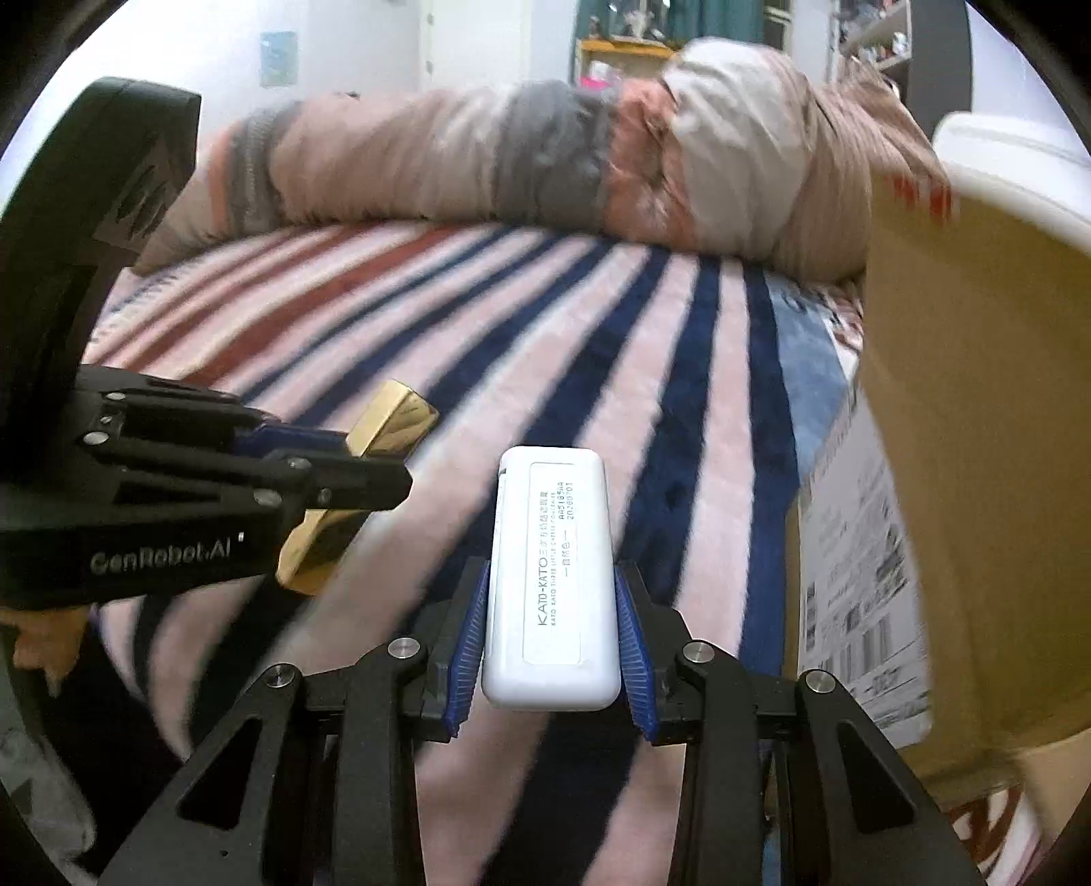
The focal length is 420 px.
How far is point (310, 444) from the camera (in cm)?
13.4
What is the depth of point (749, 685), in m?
0.06
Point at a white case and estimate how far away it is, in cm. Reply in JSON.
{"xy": [551, 635], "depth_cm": 9.8}
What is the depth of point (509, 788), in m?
0.11
